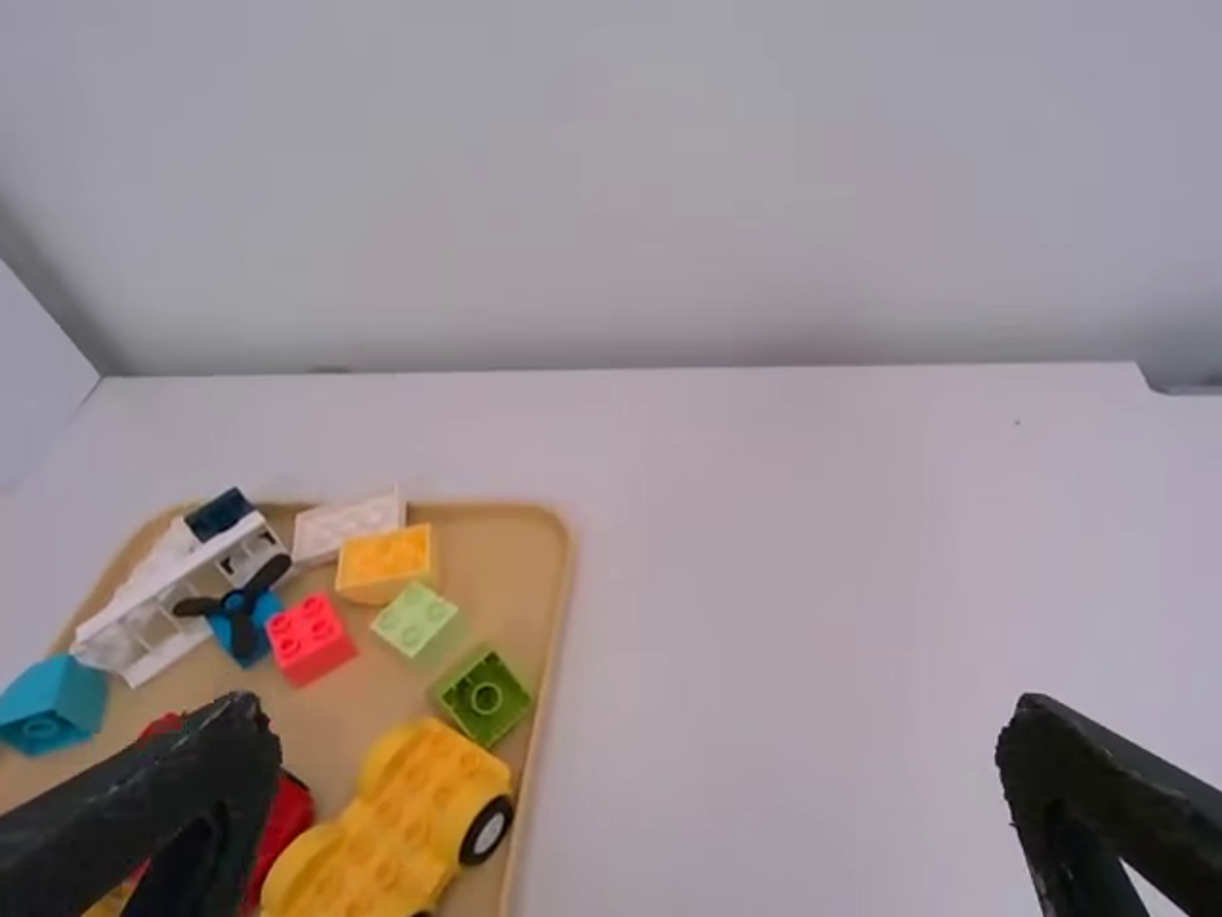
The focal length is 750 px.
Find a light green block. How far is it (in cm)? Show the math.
Position in the image: (417, 616)
Opposite edges: (392, 644), (436, 594)
Size in the image = √((436 − 392)² + (644 − 594)²) = 67 px
Real size ≈ 3.1 cm
Distance from the camera = focal length × real size ÷ size in the image = 750 × 3.1 ÷ 67 = 34.7 cm
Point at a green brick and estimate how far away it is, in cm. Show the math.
Position in the image: (482, 692)
Opposite edges: (456, 667), (512, 727)
Size in the image = √((512 − 456)² + (727 − 667)²) = 82 px
Real size ≈ 3.6 cm
Distance from the camera = focal length × real size ÷ size in the image = 750 × 3.6 ÷ 82 = 32.9 cm
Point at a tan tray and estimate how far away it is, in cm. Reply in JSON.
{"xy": [506, 553], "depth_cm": 40.3}
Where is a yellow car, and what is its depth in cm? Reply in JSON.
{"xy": [430, 812], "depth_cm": 29.0}
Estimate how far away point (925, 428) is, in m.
0.43
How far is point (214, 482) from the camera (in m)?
0.47
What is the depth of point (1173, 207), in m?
0.40
